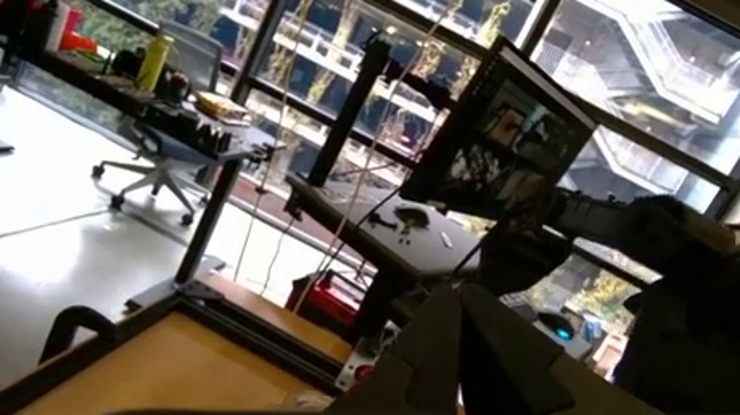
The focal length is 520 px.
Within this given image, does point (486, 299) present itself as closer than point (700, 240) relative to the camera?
Yes

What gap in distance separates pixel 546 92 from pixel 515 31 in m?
2.440

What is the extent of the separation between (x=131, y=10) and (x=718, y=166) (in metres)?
4.126

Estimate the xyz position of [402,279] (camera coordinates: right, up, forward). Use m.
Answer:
(0.074, -0.157, 1.137)

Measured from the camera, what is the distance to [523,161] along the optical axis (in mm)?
1274

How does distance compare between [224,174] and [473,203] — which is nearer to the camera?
[473,203]

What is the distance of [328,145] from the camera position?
1.338 metres

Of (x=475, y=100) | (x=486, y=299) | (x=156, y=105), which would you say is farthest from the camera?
(x=156, y=105)

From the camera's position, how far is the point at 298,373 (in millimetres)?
829

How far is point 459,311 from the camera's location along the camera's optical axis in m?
0.089

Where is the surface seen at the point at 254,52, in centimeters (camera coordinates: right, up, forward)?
(-75.5, 102.8, 351.8)

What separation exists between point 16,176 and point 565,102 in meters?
2.804

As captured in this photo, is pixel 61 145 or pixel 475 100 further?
pixel 61 145

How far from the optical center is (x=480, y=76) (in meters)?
1.013

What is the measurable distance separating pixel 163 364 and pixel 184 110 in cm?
175.6

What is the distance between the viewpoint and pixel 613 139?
3.456 m

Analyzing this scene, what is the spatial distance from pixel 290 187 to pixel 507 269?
0.822m

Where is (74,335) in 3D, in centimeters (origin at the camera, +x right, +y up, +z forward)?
(-38.6, -16.8, 70.4)

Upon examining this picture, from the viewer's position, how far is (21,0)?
1.998m

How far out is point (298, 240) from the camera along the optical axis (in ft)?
11.762

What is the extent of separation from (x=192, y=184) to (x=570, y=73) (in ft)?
8.524

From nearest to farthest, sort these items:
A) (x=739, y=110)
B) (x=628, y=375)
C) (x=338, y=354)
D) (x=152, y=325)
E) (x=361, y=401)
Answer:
(x=361, y=401)
(x=628, y=375)
(x=152, y=325)
(x=338, y=354)
(x=739, y=110)

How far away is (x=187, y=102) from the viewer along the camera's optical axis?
2.438 m
